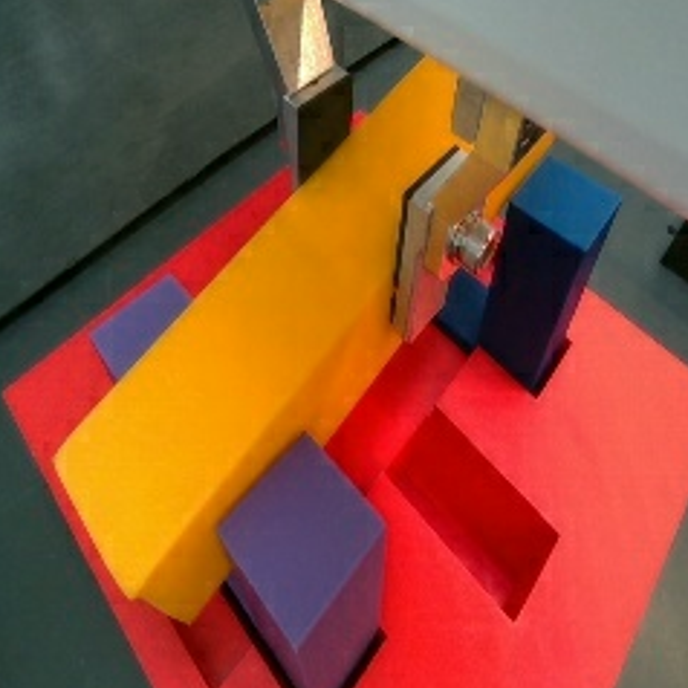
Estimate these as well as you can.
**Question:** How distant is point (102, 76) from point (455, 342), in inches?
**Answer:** 10.3 inches.

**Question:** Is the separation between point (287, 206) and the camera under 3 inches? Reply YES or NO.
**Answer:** NO.

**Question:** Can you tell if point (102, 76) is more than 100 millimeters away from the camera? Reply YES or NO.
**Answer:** YES.

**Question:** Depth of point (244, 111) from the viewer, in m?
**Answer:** 0.351 meters.

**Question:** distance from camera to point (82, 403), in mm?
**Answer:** 191 millimeters.

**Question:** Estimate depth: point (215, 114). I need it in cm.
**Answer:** 33.8 centimeters.

